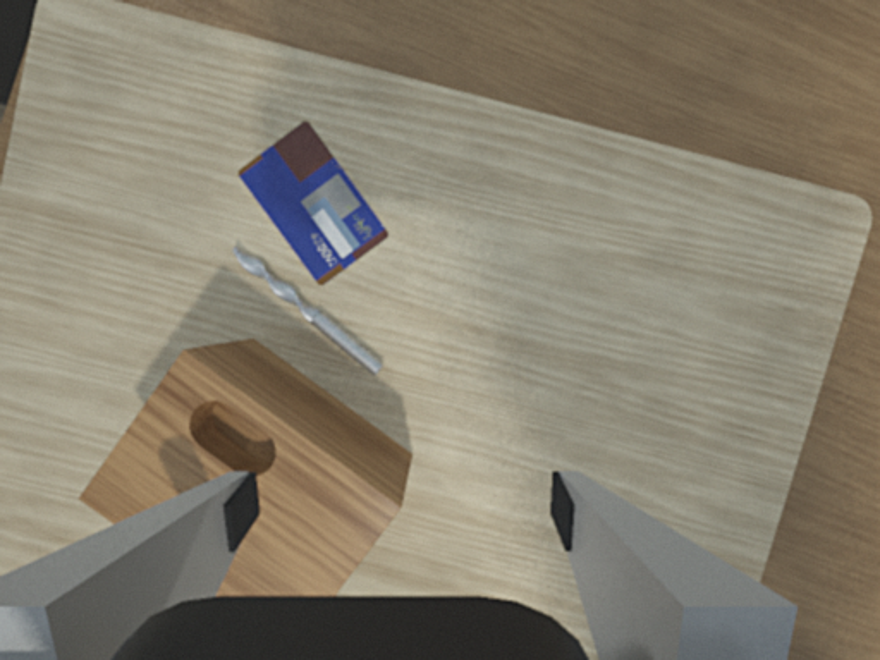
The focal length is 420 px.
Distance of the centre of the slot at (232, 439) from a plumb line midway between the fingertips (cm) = 9
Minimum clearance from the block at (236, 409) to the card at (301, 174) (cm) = 5
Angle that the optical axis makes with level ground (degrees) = 87
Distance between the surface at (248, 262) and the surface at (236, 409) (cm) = 10
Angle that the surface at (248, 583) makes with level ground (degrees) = 0
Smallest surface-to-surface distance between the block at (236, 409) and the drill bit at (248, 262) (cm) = 3
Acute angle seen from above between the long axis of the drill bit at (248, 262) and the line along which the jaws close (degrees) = 40
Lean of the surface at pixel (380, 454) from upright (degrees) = 0
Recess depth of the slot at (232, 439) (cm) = 2
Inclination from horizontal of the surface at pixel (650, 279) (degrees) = 0
